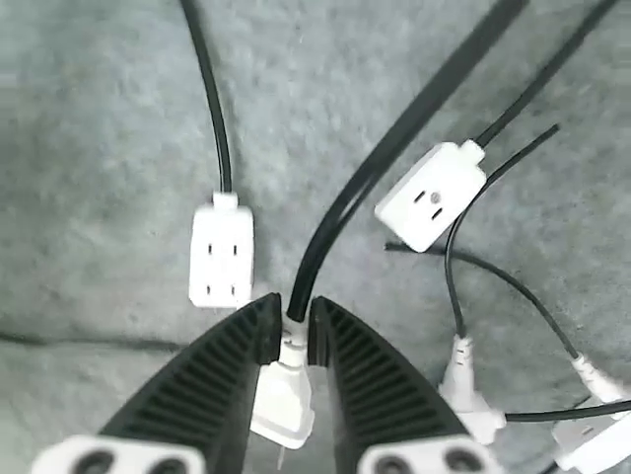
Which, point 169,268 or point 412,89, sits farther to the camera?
point 169,268

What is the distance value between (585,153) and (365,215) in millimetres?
115

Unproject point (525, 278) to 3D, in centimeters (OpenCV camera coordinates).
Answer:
(11.0, 2.3, 24.6)

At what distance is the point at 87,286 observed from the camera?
0.245 m

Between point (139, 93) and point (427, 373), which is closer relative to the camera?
point (139, 93)

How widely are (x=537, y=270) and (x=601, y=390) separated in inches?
2.95

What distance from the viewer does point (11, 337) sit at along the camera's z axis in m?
0.253

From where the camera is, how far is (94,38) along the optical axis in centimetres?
21.1

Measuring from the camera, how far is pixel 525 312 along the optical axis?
0.825 feet

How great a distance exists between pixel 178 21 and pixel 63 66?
6.0 centimetres

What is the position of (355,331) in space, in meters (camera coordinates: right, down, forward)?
(0.008, 0.024, 0.113)

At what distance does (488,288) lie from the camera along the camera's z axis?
0.811 ft

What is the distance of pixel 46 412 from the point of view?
268 millimetres

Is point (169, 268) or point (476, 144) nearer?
point (476, 144)

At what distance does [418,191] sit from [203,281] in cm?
11.4

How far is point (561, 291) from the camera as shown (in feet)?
0.814

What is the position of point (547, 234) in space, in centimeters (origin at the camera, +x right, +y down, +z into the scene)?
(11.9, -0.2, 23.8)

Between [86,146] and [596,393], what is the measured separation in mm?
302

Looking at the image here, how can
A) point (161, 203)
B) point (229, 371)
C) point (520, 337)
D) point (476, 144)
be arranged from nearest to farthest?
1. point (229, 371)
2. point (476, 144)
3. point (161, 203)
4. point (520, 337)

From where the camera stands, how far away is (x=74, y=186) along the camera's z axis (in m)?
0.230

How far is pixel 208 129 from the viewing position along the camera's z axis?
0.729 feet

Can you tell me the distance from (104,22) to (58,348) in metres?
0.177

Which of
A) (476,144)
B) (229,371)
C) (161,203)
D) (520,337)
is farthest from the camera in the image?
(520,337)
